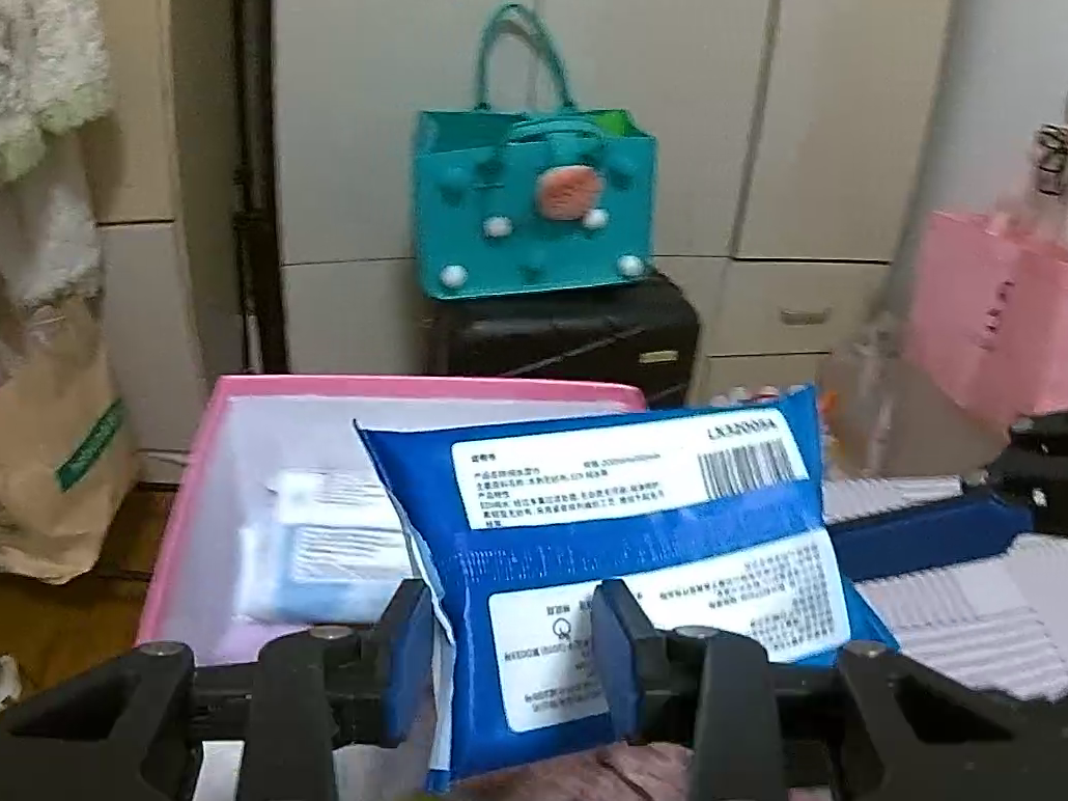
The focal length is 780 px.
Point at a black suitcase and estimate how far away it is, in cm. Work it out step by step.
Position in the image: (626, 335)
Endpoints: (433, 306), (696, 346)
Size in the image = √((696 - 433)² + (346 - 306)²) = 266 px
True size ≈ 35.0 cm
Depth = focal length · true size / size in the image = 780 · 35.0 / 266 = 102.6 cm
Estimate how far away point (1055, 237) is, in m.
0.849
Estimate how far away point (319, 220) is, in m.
1.036
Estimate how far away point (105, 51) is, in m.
0.838
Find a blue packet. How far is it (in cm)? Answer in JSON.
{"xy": [701, 508], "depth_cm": 18.4}
